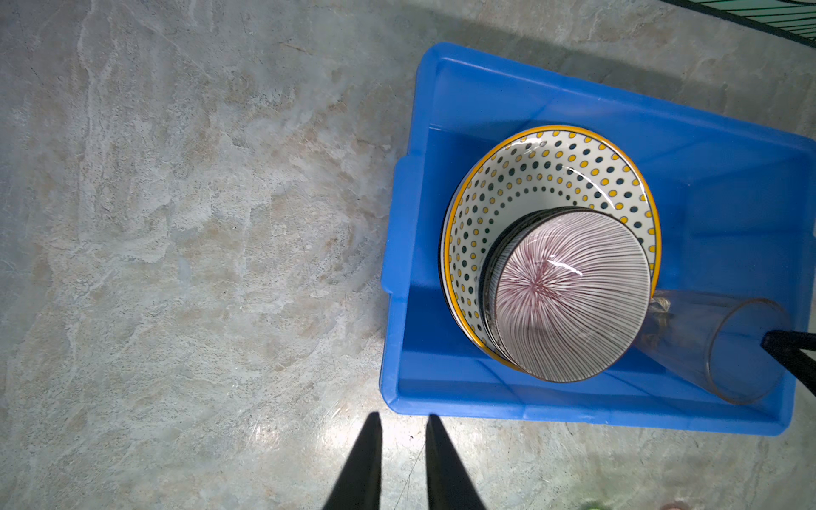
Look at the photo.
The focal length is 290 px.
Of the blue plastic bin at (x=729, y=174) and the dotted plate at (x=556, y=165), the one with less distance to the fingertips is the dotted plate.
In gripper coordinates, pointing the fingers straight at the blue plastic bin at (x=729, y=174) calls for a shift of 345 mm right and 31 mm up.
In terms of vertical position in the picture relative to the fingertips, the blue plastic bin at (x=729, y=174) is further up.
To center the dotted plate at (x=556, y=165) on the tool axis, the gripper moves 149 mm right and 43 mm up.
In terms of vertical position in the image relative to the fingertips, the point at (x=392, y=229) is further up.
